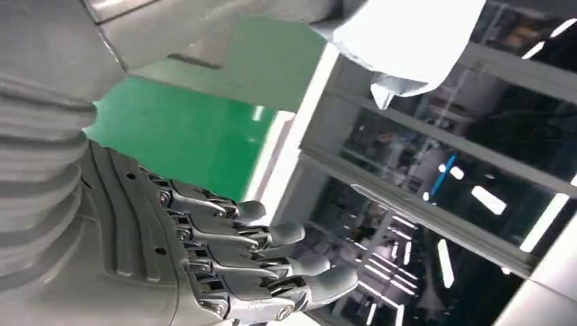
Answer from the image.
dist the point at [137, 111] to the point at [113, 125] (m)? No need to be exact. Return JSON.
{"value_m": 0.04}
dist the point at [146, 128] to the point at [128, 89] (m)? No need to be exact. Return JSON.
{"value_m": 0.07}
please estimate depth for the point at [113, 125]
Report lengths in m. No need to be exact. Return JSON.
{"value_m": 0.40}
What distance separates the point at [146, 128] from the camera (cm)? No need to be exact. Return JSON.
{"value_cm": 44}
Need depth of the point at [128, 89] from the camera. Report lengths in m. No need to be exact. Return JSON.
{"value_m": 0.39}
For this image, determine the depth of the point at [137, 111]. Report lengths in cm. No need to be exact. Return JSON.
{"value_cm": 42}
